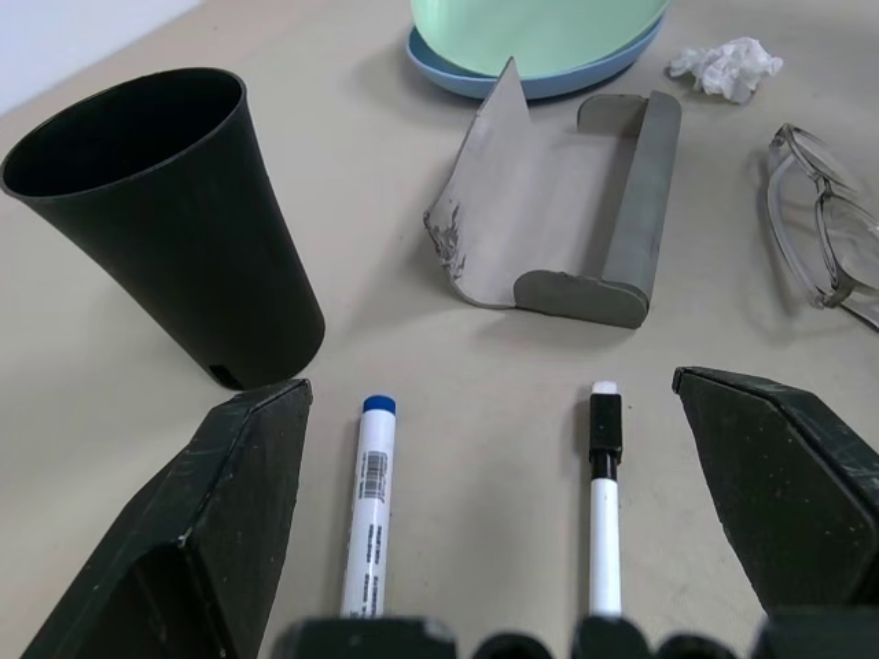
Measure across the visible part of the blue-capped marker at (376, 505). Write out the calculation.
Actual span ≈ 1.2 cm
Opposite edges: (354, 504), (389, 507)
Span in the image = √((389 − 354)² + (507 − 504)²) = 35 px
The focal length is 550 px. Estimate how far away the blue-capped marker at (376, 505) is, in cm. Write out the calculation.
Depth = focal length × actual span / span in the image = 550 × 1.2 / 35 = 18.9 cm
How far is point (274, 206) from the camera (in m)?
0.195
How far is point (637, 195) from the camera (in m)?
0.241
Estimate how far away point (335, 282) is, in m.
0.267
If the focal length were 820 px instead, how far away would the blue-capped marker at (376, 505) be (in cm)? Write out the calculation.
Depth = focal length × actual span / span in the image = 820 × 1.2 / 35 = 28.1 cm
